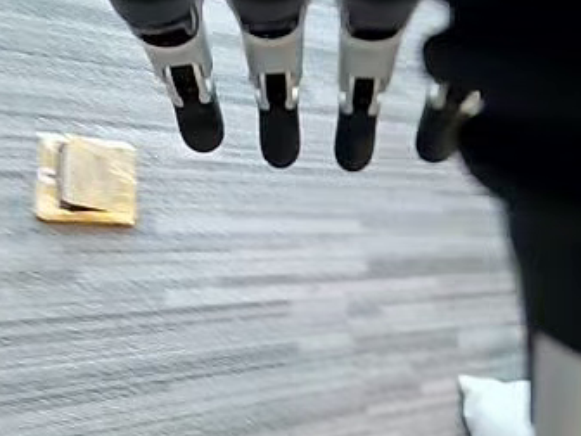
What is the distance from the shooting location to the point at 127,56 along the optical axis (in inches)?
27.98

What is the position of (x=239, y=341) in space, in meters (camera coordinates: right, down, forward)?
(-0.060, 0.149, 0.656)

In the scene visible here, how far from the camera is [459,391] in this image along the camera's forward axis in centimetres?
74.4

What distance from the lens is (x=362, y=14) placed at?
13.1 cm

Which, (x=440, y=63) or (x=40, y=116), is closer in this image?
(x=440, y=63)

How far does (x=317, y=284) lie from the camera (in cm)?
71.4

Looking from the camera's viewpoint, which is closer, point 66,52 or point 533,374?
point 533,374

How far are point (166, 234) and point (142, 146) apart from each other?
0.111 meters

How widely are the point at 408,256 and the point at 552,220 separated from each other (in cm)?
74.0

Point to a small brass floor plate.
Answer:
(87, 179)

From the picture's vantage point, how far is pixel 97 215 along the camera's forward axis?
638 mm

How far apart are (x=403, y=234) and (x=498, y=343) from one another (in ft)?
0.753

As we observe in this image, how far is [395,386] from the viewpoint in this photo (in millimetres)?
711

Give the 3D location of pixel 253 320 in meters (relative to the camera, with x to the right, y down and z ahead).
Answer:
(-0.044, 0.127, 0.669)

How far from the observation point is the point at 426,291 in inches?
30.46

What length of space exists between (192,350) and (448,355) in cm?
36.4

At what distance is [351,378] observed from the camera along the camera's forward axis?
692 millimetres
